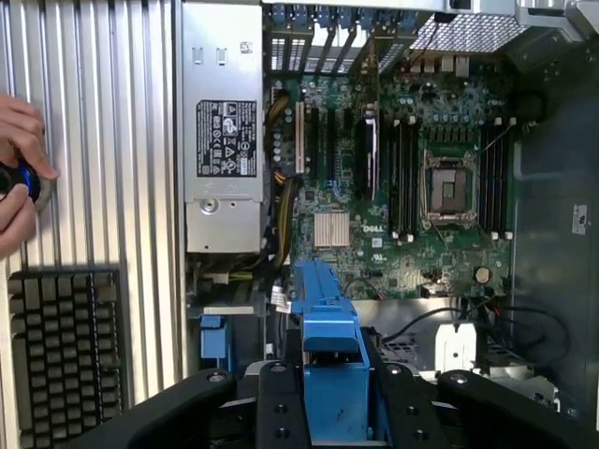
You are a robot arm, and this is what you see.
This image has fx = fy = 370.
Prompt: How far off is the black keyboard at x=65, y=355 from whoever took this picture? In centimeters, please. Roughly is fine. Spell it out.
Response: forty-four centimetres

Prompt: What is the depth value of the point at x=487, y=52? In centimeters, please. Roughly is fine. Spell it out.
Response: forty-three centimetres

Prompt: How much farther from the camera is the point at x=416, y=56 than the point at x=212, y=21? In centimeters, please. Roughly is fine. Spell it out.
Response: fourteen centimetres

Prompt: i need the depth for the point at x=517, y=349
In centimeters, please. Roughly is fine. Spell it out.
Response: forty-nine centimetres

